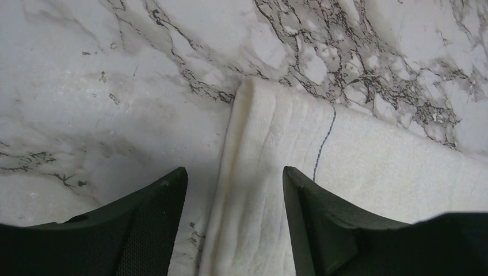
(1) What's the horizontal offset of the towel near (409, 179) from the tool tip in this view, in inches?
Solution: About 6.7 in right.
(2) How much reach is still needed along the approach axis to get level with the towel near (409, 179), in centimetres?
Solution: Around 4.5 cm to go.
